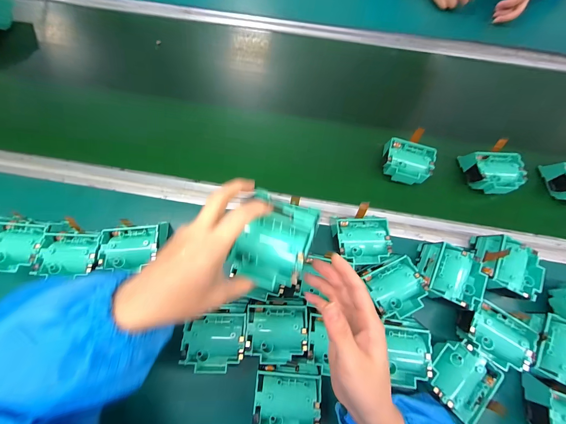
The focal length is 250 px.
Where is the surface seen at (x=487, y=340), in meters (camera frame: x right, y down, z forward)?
(0.250, 0.158, 0.306)

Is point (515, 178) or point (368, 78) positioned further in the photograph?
point (368, 78)

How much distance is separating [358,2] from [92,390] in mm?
949

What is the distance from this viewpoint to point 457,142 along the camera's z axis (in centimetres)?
70.8

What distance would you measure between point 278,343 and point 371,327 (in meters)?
0.139

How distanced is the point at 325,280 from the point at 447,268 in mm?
190

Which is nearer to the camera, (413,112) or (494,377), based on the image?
(494,377)

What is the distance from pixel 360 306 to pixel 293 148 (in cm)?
72.1

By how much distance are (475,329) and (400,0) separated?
0.787m

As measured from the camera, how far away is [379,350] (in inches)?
8.37

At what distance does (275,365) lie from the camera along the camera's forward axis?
0.306 meters

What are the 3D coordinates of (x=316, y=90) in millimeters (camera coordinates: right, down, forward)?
(104, -379, 780)

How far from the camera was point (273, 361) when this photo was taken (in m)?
0.307

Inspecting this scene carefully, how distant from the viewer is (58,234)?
1.145ft

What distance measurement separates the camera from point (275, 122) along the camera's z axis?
85.2 cm

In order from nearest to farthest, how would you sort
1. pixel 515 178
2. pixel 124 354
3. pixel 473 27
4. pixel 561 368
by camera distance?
pixel 124 354 < pixel 561 368 < pixel 515 178 < pixel 473 27

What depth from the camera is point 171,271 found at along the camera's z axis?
0.185 m

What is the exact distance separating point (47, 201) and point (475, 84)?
940mm

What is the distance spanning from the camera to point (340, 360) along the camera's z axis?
19.9 cm

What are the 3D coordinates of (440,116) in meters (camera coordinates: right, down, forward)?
(0.432, -0.260, 0.685)

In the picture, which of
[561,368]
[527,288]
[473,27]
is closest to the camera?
[561,368]

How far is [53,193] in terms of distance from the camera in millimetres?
406

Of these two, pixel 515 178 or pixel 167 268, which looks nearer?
pixel 167 268
